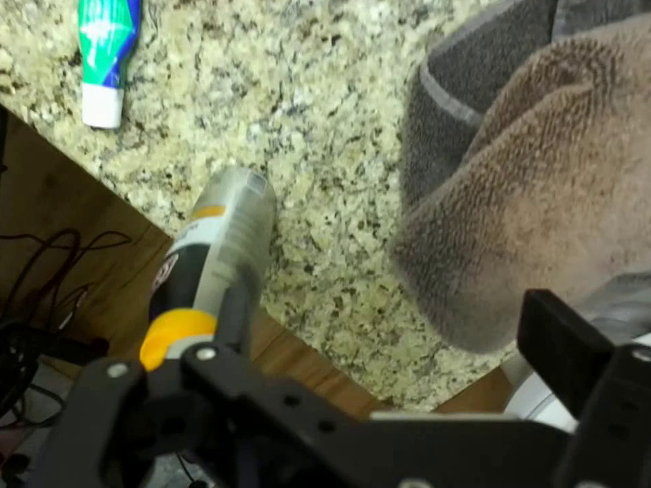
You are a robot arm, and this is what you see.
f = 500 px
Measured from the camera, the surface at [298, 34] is 31.0 cm away.
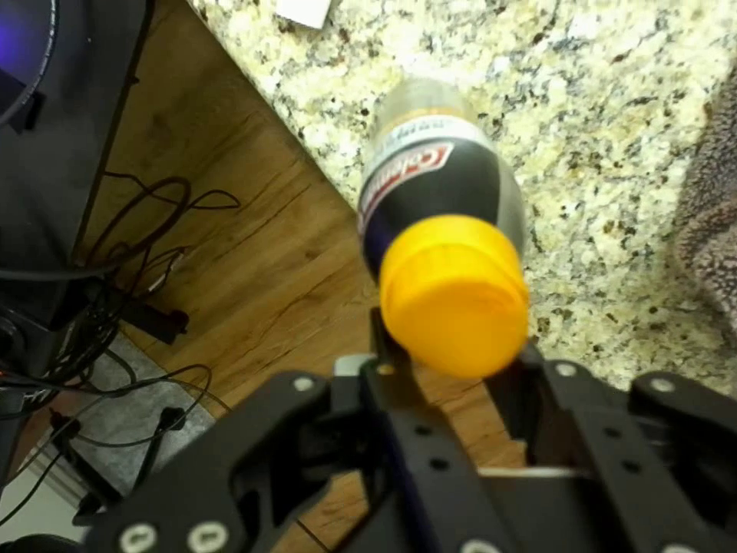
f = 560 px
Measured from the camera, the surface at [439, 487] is 8.3 cm away.
